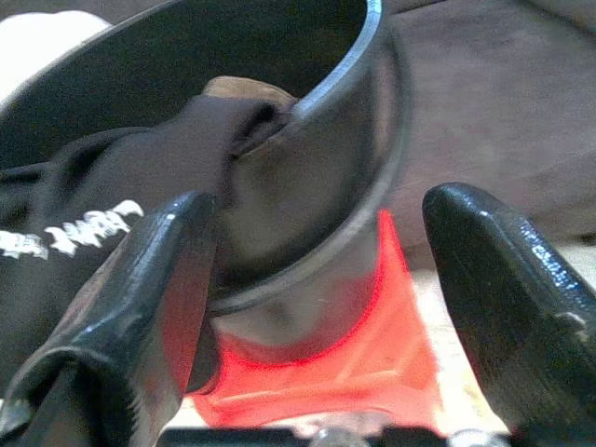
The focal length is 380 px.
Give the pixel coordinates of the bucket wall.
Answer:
[306,185]

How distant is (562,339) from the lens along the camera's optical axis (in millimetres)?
55

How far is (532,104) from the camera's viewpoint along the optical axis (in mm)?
547

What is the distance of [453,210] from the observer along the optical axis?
0.274ft

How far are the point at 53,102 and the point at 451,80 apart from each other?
1.844 feet

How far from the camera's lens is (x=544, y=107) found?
1.771 ft

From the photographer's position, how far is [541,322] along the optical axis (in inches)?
2.28

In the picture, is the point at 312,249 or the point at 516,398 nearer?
the point at 516,398

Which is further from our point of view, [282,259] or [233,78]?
[233,78]

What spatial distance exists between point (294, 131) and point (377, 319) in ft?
0.731

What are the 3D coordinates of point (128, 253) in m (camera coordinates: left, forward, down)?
(0.030, 0.066, 0.006)

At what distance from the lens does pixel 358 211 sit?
0.217m

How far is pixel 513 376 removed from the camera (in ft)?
0.212

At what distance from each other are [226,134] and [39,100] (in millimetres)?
236

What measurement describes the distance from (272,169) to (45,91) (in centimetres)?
25.4

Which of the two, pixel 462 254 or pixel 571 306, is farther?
pixel 462 254

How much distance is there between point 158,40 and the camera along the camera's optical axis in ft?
1.216

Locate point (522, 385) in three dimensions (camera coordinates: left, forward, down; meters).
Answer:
(-0.038, 0.063, 0.028)
